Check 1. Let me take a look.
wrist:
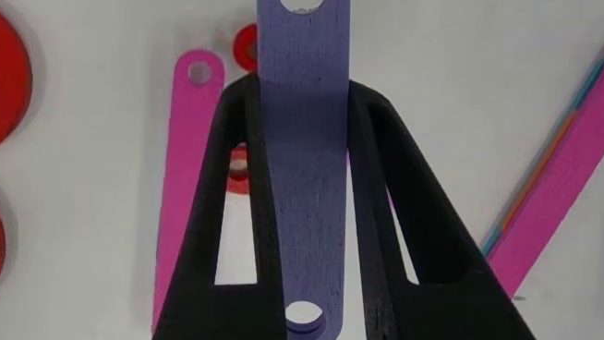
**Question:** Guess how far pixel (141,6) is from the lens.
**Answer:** ~228 mm.

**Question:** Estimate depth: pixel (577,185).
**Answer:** ~268 mm.

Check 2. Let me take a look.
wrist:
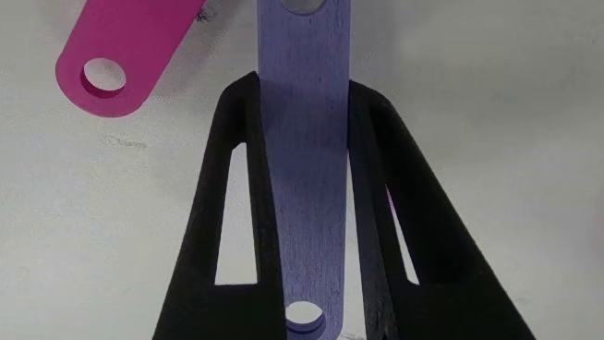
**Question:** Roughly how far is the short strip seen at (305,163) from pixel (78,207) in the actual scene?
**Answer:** ~69 mm.

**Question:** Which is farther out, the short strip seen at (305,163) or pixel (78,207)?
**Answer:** Pixel (78,207).

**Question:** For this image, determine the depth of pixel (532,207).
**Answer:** ~163 mm.

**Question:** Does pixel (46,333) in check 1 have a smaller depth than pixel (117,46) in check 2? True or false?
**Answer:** False.

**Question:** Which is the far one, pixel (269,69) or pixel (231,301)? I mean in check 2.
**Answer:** Pixel (269,69).

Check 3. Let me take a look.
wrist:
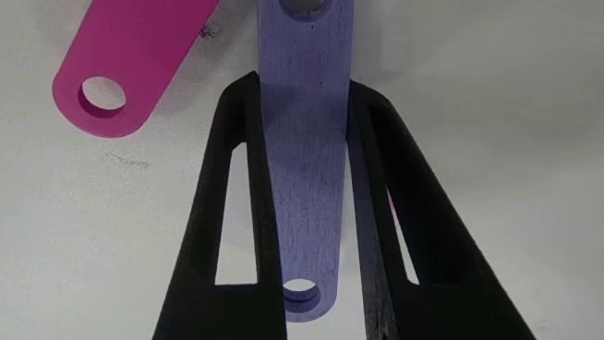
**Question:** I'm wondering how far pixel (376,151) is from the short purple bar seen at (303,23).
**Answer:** ~28 mm.

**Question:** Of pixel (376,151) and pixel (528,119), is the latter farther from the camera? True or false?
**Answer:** True.

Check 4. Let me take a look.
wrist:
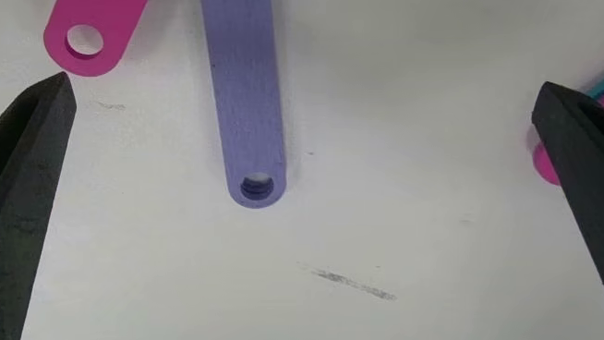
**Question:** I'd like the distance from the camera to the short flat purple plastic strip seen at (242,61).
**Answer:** ~158 mm.

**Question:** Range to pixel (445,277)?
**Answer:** ~222 mm.

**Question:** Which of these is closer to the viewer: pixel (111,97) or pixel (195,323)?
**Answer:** Pixel (111,97).

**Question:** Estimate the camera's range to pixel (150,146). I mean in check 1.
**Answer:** ~246 mm.

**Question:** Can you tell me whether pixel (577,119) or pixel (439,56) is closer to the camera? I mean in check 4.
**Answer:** Pixel (577,119).

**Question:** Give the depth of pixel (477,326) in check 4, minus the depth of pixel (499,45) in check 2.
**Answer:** 105 mm.

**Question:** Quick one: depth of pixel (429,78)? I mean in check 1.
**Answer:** ~256 mm.

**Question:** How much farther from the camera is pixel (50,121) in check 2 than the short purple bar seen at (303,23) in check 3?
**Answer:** 29 mm.

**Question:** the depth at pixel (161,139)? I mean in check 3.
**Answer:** ~135 mm.

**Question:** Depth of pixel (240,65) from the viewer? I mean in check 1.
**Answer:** ~237 mm.

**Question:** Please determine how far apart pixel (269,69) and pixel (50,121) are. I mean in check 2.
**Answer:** ~60 mm.

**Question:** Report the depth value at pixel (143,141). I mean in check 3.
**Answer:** ~136 mm.

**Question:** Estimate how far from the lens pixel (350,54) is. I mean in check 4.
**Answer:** ~168 mm.

